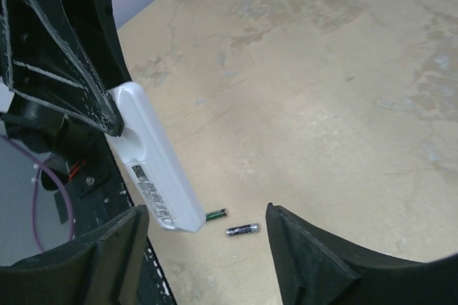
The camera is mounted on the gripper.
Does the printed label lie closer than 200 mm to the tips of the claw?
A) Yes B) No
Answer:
A
